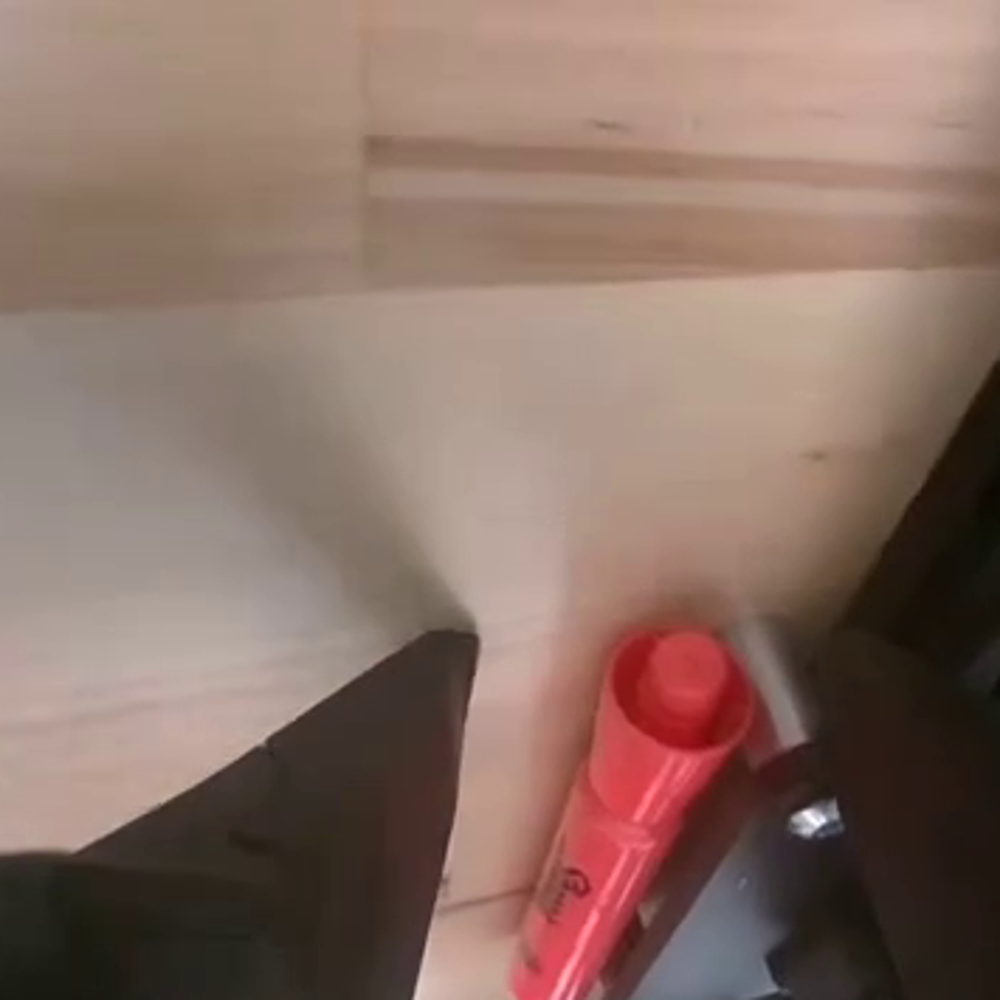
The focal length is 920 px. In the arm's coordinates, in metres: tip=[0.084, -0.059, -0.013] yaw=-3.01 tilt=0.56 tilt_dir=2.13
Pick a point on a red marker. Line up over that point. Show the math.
Red marker: pixel (640, 776)
Spot straight below the gripper: (637, 643)
Offset right in the image ≈ -0.001 m
Offset up in the image ≈ -0.015 m
Image right, in the arm's axes = (cos(yaw), sin(yaw)) = (cos(-3.01), sin(-3.01)) = (-0.991, -0.131)
Image up, in the arm's axes = (-sin(yaw), cos(yaw)) = (0.131, -0.991)
Move = offset right · image right + offset up · image up = -0.001 · (-0.991, -0.131) + (-0.015) · (0.131, -0.991) = (-0.001, 0.015) m
New position = tip + move = (0.084, -0.059) + (-0.001, 0.015) = (0.083, -0.044) m
Distance to move = √((-0.001)² + 0.015²) = 0.015 m
Already lined up (within 0.02 m)? 0.015 < 0.02, so yes
